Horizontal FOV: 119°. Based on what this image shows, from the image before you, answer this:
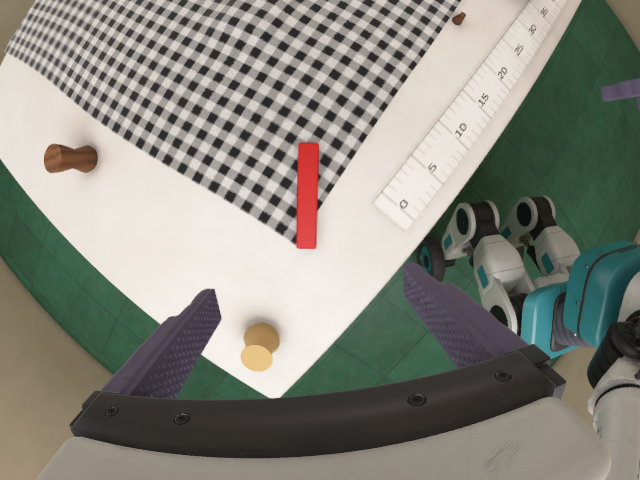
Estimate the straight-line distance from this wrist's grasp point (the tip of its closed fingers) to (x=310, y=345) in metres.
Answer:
0.40

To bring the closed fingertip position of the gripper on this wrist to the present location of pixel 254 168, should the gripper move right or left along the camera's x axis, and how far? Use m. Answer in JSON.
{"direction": "left", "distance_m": 0.104}

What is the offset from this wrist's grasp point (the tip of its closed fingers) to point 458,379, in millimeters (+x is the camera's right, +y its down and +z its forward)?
(42, -1, -137)

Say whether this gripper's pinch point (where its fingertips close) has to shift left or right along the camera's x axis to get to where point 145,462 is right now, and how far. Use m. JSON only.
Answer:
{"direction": "left", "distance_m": 0.031}

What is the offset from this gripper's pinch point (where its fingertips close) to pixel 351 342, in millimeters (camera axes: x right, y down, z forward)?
(155, 446, 1185)

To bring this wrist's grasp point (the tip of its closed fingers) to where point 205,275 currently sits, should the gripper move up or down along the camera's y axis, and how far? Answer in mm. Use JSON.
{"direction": "down", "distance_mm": 29}

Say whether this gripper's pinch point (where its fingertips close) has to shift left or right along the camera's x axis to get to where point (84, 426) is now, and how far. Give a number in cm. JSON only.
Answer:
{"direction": "left", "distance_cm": 5.7}

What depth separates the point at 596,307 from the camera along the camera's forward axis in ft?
1.33

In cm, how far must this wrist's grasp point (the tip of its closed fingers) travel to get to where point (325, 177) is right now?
33.5

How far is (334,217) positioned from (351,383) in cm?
120.2

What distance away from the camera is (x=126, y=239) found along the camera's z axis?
0.52 meters

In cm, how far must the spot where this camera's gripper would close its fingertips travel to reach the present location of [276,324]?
38.4

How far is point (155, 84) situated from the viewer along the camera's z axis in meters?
0.46

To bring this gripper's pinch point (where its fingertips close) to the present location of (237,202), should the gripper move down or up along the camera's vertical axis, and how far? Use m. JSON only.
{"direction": "up", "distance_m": 0.101}

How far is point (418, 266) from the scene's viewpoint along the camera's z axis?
0.19 m

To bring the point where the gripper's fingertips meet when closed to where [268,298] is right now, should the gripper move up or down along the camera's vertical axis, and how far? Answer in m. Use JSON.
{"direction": "down", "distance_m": 0.070}

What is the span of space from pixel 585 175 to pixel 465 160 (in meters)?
1.46

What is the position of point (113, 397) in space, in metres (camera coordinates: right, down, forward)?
(-0.063, 0.048, 0.070)

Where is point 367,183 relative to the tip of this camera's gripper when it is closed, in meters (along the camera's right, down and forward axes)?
(0.088, -0.133, 0.309)

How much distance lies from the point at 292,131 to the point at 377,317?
3.521ft
